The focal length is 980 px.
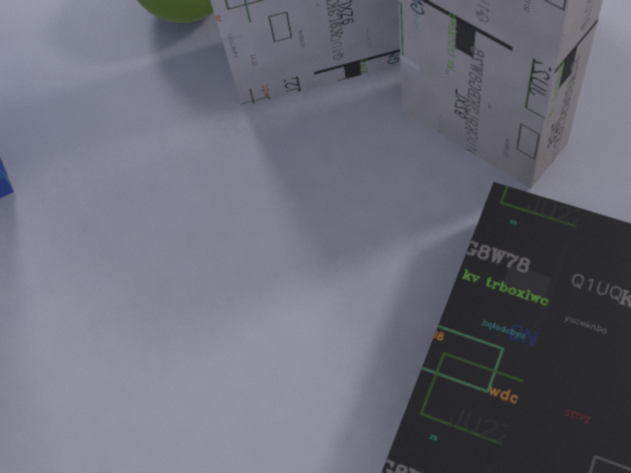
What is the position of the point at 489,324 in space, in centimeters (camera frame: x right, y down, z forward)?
(8.4, 4.2, 46.9)

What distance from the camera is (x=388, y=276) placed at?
0.531m

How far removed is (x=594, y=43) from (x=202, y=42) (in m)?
0.240

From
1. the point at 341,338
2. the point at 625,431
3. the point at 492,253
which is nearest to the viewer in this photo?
the point at 625,431

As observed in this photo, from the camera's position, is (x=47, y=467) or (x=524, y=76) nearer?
(x=524, y=76)

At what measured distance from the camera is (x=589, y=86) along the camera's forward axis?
1.877 feet

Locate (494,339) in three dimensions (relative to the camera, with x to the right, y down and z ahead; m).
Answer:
(0.085, 0.049, 0.465)

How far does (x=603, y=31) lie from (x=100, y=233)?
12.71 inches

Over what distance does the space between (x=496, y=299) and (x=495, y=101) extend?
0.103 m

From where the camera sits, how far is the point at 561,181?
546 millimetres

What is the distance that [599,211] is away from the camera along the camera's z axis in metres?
0.536

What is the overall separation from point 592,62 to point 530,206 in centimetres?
13.4

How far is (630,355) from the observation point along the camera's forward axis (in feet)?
1.494

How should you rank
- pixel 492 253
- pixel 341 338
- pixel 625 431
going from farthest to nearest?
pixel 341 338 → pixel 492 253 → pixel 625 431

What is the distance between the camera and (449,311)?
474mm

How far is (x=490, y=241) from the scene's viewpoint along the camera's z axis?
1.602 ft

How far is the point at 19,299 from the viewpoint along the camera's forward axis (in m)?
0.547

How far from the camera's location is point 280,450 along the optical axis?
494 millimetres

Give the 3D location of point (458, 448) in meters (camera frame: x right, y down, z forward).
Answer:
(0.065, 0.097, 0.444)

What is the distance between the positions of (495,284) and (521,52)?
11.2cm

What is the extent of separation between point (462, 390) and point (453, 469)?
0.122 ft

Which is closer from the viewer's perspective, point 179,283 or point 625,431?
point 625,431
